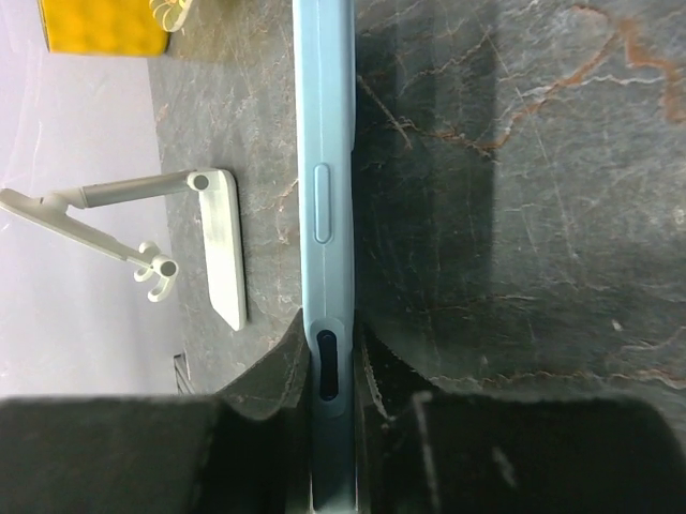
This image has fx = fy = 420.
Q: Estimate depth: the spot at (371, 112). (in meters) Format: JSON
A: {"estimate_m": 0.144}
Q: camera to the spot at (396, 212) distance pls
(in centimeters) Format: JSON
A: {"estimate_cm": 14.2}
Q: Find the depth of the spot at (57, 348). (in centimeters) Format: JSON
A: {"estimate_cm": 51.0}
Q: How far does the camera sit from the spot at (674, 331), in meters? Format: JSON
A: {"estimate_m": 0.080}
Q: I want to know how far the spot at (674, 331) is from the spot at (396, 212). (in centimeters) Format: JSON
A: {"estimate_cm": 8.3}
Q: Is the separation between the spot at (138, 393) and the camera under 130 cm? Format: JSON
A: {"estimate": true}
